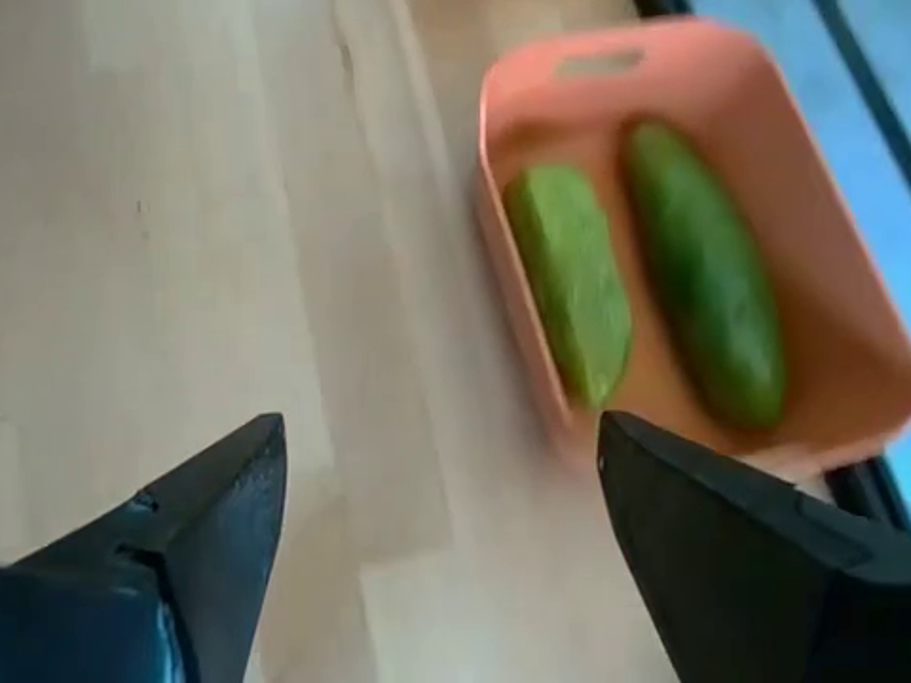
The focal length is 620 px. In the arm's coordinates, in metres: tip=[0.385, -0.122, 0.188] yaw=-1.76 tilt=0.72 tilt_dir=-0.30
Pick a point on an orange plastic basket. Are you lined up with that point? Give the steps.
Orange plastic basket: pixel (682, 69)
Going straight down, the gripper lands at: (366, 526)
Offset right in the image ≈ 0.150 m
Offset up in the image ≈ 0.213 m
Image right, in the arm's axes = (cos(yaw), sin(yaw)) = (cos(-1.76), sin(-1.76)) = (-0.188, -0.982)
Image up, in the arm's axes = (-sin(yaw), cos(yaw)) = (0.982, -0.188)
Move = offset right × image right + offset up × image up = 0.150 × (-0.188, -0.982) + 0.213 × (0.982, -0.188) = (0.181, -0.187) m
Target = tip + move = (0.385, -0.122) + (0.181, -0.187) = (0.566, -0.309) m
Length of the move = √(0.181² + (-0.187)²) = 0.260 m
Lined up (within 0.02 m)? 0.260 ≥ 0.02, so no
